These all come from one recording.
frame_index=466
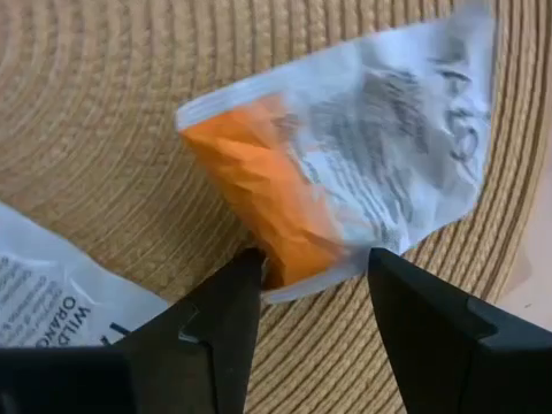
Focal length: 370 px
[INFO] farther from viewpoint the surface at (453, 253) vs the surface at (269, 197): the surface at (453, 253)
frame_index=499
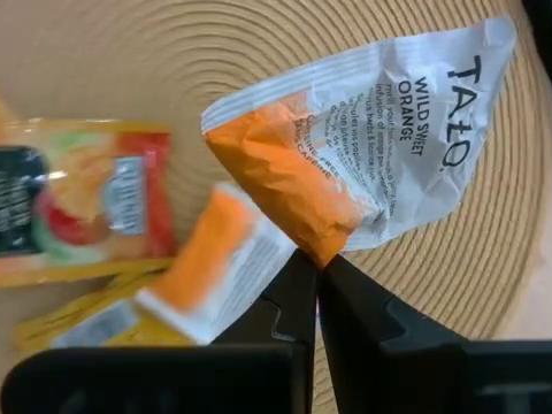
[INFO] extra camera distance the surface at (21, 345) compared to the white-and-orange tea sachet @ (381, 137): 0.06 m
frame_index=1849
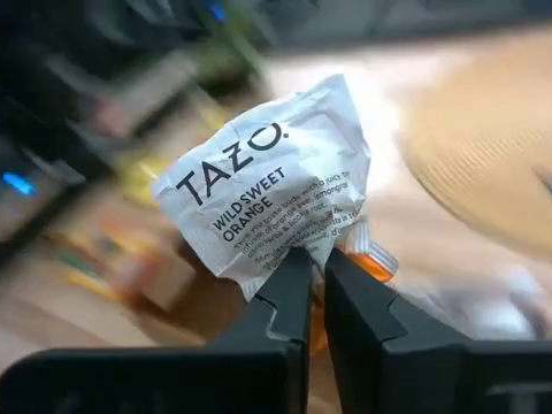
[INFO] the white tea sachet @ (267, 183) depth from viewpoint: 0.10 m
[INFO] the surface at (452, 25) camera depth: 0.51 m
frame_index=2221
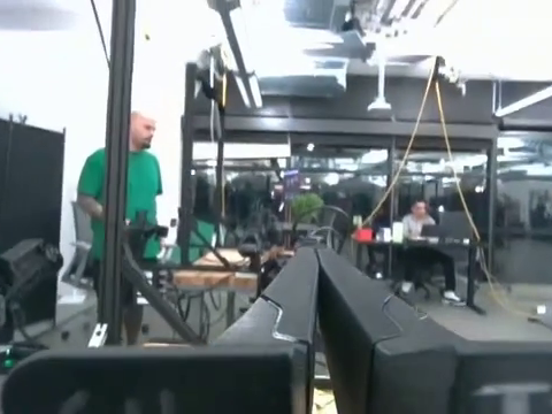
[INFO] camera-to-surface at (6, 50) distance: 3.12 m
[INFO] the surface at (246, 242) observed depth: 1.67 m
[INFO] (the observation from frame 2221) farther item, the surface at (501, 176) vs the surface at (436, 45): the surface at (501, 176)
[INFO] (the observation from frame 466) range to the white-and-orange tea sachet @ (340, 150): 0.10 m
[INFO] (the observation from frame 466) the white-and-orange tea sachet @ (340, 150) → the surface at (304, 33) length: 0.03 m
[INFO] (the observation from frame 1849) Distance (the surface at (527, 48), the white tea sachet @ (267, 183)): 0.48 m
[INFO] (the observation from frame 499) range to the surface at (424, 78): 0.09 m
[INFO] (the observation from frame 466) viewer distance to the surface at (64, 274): 0.10 m
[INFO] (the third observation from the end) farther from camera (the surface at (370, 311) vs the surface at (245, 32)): the surface at (245, 32)
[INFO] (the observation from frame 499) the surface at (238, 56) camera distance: 0.18 m
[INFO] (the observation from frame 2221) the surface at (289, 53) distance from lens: 3.62 m
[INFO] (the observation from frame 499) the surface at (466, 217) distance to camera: 0.20 m
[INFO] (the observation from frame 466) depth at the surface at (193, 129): 0.09 m
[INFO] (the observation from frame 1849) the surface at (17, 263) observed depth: 0.45 m
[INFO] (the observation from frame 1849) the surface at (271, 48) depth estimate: 0.69 m
